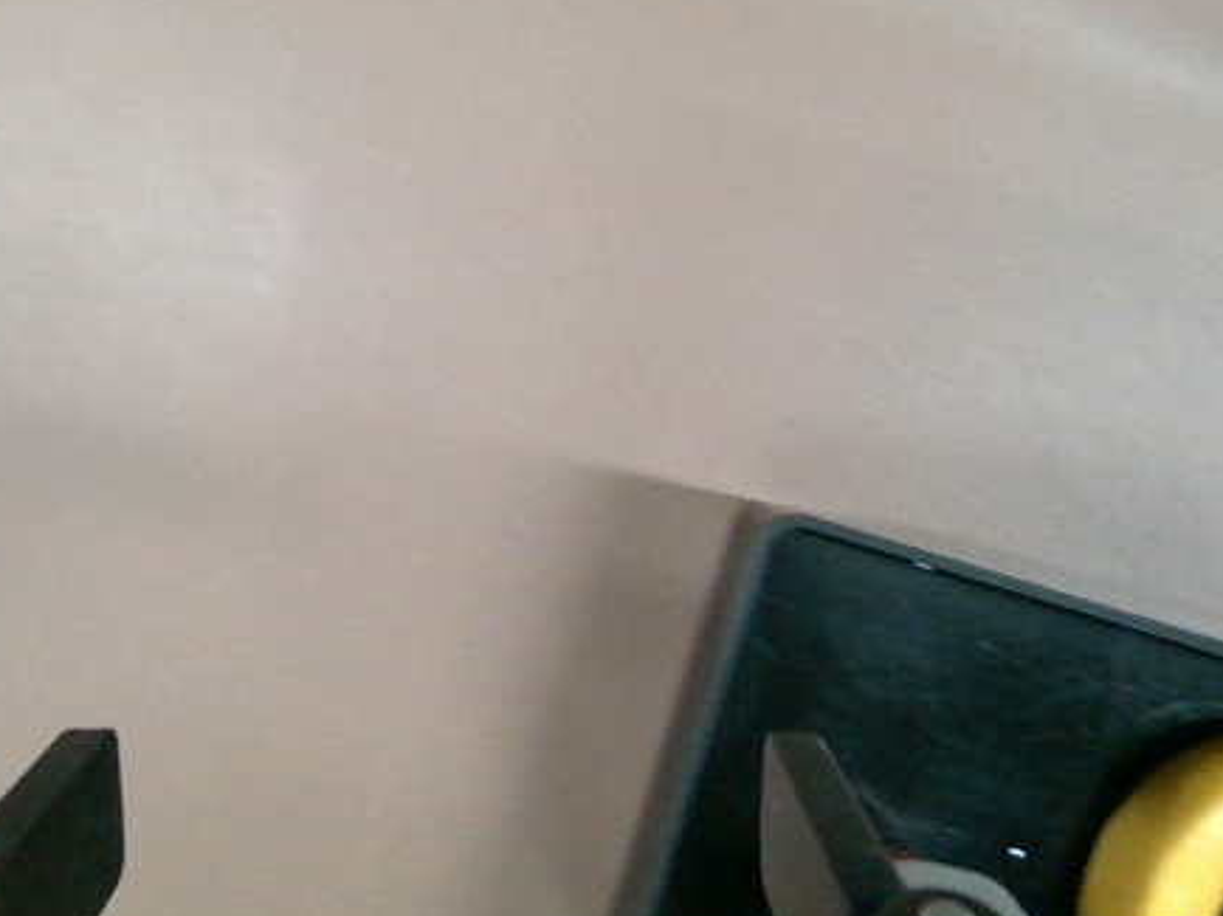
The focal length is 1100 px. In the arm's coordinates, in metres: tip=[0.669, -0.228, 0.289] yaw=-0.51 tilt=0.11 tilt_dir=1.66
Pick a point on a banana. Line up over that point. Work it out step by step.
Banana: pixel (1173, 852)
Where the gripper would land: (531, 526)
Offset right in the image ≈ 0.242 m
Offset up in the image ≈ -0.123 m
Image right, in the arm's axes = (cos(yaw), sin(yaw)) = (cos(-0.51), sin(-0.51)) = (0.873, -0.488)
Image up, in the arm's axes = (-sin(yaw), cos(yaw)) = (0.488, 0.873)
Move = offset right × image right + offset up × image up = 0.242 × (0.873, -0.488) + (-0.123) × (0.488, 0.873) = (0.151, -0.225) m
Target = tip + move = (0.669, -0.228) + (0.151, -0.225) = (0.820, -0.453) m
Distance to move = √(0.151² + (-0.225)²) = 0.271 m
Lined up to begin with (within 0.02 m)? 0.271 ≥ 0.02, so no
